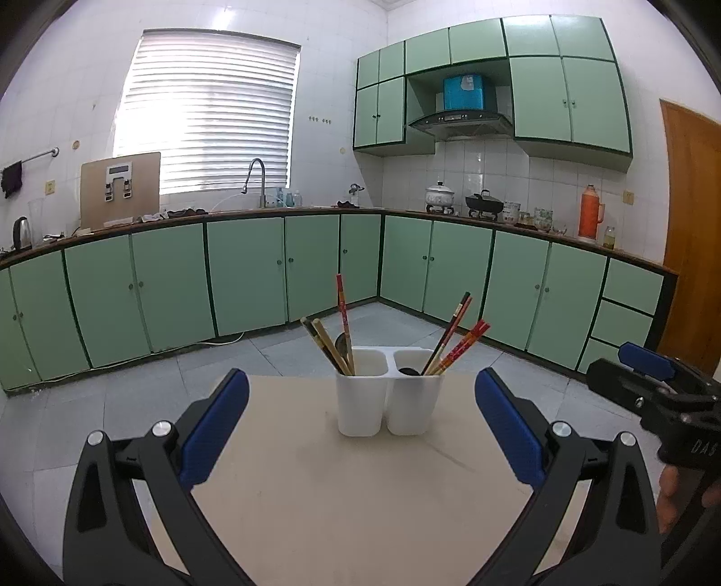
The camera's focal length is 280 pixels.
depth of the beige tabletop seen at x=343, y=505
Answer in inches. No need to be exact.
10 inches
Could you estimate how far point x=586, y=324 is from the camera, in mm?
1172 millimeters
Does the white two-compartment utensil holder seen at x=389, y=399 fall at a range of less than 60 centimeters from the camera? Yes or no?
yes
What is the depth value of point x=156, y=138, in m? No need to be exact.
1.27 meters
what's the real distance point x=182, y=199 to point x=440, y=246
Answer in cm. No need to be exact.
184 centimeters
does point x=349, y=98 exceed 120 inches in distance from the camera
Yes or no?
no
